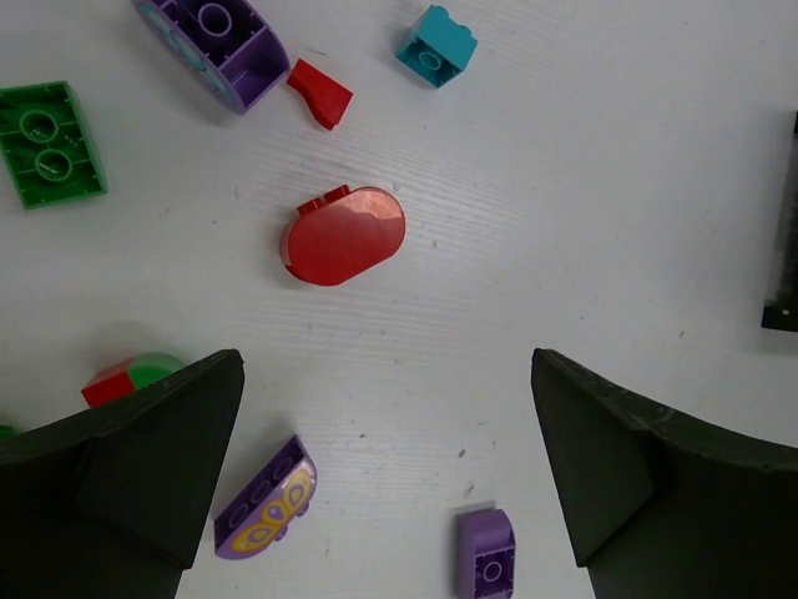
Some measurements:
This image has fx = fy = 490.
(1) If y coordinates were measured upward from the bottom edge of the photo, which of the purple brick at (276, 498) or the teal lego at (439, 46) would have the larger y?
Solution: the teal lego
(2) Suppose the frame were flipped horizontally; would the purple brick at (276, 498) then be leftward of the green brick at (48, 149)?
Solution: yes
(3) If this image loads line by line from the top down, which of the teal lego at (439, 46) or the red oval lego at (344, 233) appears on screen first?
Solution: the teal lego
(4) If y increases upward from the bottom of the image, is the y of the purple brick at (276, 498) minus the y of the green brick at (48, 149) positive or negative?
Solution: negative
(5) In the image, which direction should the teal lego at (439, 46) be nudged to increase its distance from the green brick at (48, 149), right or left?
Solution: right
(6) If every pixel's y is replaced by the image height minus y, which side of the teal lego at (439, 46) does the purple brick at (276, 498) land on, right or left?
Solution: left
